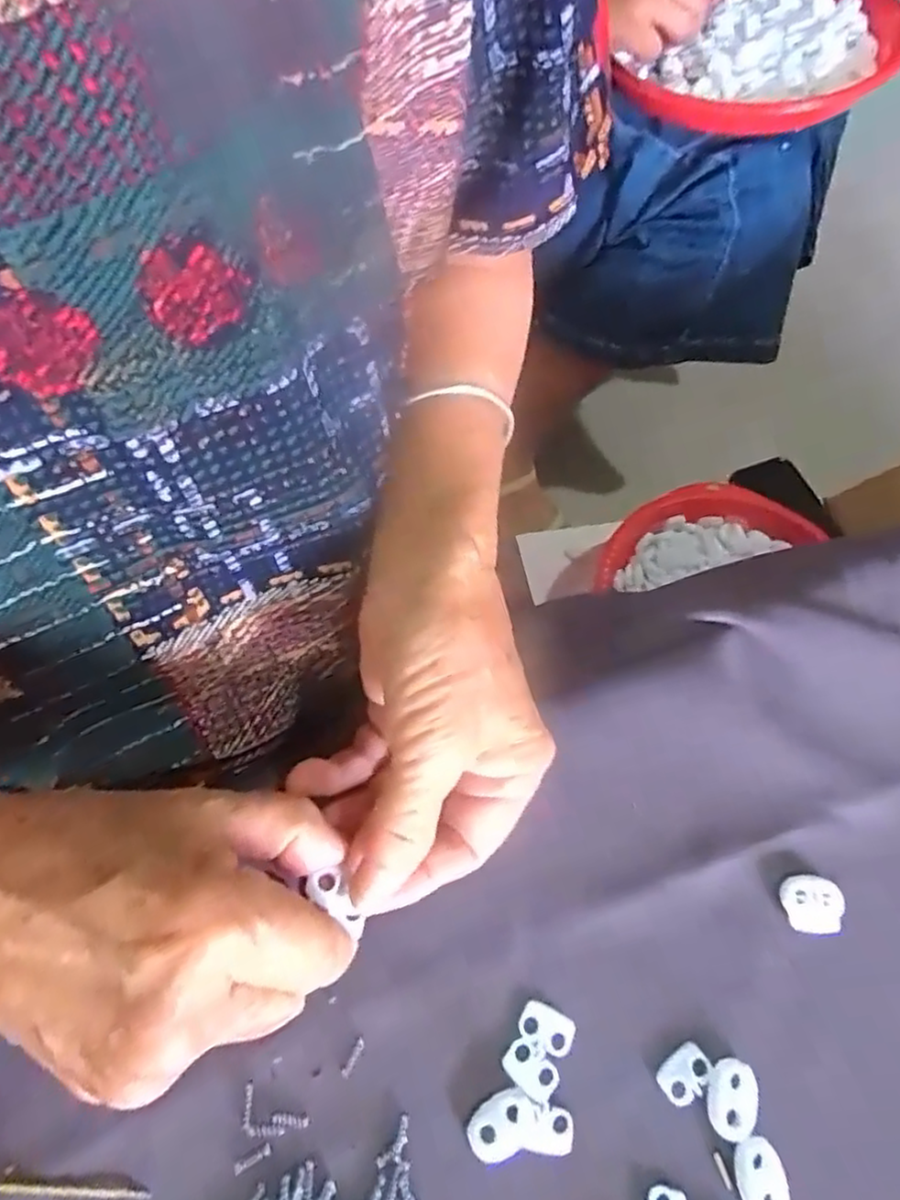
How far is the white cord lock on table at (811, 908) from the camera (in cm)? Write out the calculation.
Endpoints: (780, 904), (845, 904)
Actual size ≈ 2.4 cm
Size in pixels = 845 - 780 = 65 px
Focal length ≈ 690 px
Depth = focal length · actual size / size in pixels = 690 · 2.4 / 65 = 25.5 cm
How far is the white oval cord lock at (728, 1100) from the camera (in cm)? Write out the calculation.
Endpoints: (732, 1057), (732, 1143)
Actual size ≈ 2.9 cm
Size in pixels = 1143 - 1057 = 86 px
Depth = focal length · actual size / size in pixels = 690 · 2.9 / 86 = 23.3 cm
